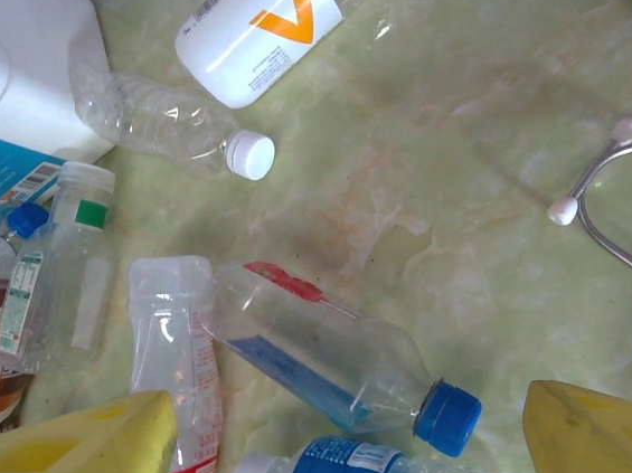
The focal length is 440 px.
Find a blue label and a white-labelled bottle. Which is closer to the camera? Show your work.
Blue label: pixel (339, 471), depth ~ 20.4 cm
White-labelled bottle: pixel (63, 274), depth ~ 32.7 cm
Compare the depths: 20.4 < 32.7
Closer: blue label
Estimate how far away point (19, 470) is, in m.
0.070
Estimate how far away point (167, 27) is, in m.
0.395
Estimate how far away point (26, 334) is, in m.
0.310
